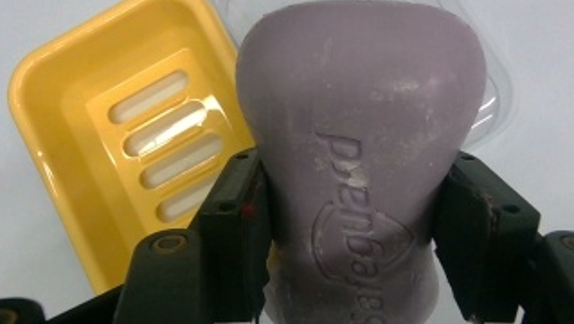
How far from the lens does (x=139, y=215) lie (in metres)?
0.184

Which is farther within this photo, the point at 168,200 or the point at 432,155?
the point at 168,200

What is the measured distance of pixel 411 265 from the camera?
0.085 meters

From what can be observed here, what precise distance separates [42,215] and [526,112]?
0.240 m

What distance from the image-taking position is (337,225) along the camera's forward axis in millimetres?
83

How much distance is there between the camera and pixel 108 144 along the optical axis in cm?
18.8

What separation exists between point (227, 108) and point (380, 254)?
119 millimetres

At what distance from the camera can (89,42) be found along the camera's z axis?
167 millimetres

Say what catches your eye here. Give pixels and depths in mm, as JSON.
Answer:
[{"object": "yellow slotted soap dish", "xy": [103, 112], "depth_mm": 190}, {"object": "purple soap bar", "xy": [357, 146], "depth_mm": 76}]

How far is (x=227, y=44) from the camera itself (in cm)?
16.1

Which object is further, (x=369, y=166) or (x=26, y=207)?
(x=26, y=207)

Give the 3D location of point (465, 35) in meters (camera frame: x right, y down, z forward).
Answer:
(0.036, -0.025, 0.076)

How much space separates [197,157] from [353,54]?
0.412ft

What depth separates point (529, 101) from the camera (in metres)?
0.176

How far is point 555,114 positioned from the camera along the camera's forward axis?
0.174 m

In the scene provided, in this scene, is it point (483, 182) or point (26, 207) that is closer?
point (483, 182)

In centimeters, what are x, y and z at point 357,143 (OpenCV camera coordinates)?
(1.4, -0.4, 7.5)
